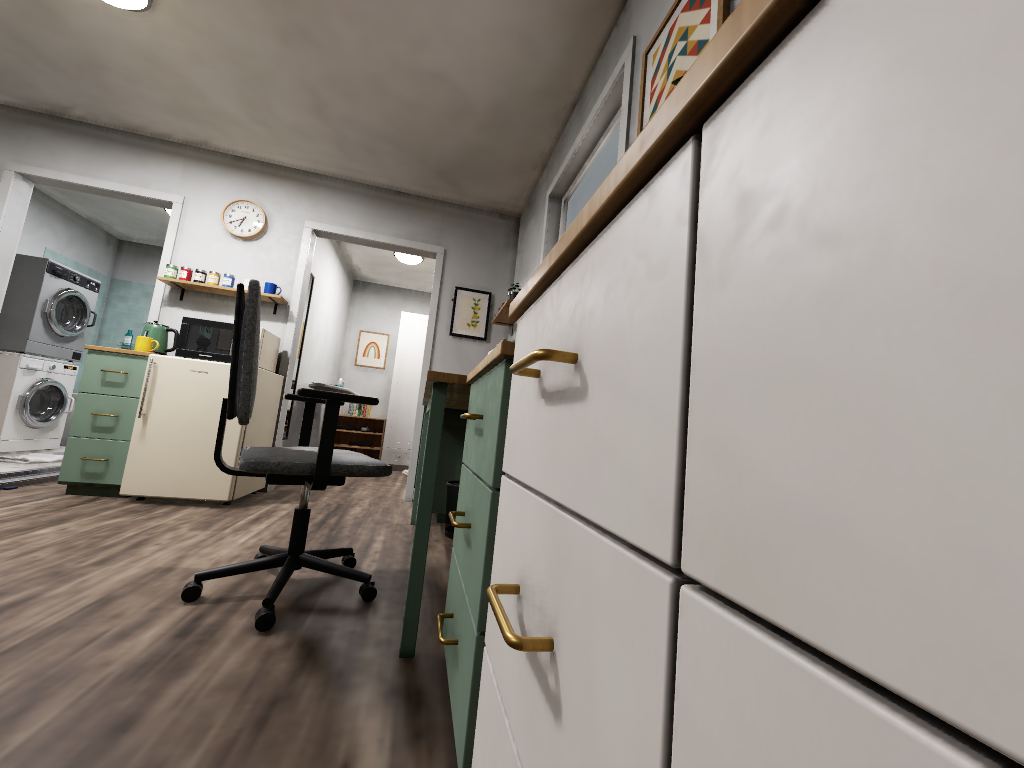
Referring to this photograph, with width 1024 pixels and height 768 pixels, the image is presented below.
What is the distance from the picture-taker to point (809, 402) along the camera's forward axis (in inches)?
5.28

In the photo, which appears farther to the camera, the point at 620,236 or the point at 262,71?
the point at 262,71

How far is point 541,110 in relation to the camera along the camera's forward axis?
7.827ft

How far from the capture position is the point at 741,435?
0.160 m

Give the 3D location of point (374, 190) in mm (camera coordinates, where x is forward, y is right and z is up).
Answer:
(3325, -1130, 1590)

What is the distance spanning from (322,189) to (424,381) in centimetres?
173.5

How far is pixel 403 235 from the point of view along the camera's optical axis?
334.3 centimetres

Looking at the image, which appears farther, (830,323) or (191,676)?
(191,676)

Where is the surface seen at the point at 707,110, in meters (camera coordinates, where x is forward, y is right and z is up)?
(0.208, 0.100, 0.140)

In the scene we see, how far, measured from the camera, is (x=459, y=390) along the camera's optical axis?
4.297 feet

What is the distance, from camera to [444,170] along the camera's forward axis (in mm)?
3037

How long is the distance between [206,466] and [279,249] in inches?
66.86

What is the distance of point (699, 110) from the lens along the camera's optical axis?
0.208 meters

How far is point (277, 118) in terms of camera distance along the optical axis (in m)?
2.674

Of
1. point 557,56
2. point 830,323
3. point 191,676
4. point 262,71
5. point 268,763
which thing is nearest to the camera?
point 830,323

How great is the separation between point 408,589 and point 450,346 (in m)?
2.442

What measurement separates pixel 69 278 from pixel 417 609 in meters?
4.955

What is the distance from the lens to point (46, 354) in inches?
142.90

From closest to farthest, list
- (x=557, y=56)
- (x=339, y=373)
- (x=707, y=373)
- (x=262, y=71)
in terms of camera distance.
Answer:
(x=707, y=373)
(x=557, y=56)
(x=262, y=71)
(x=339, y=373)

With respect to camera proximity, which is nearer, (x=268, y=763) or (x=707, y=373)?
(x=707, y=373)

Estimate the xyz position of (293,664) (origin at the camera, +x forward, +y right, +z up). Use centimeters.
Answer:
(97.3, -52.5, -67.4)

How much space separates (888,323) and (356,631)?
137.9 centimetres

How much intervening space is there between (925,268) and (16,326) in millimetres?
5471
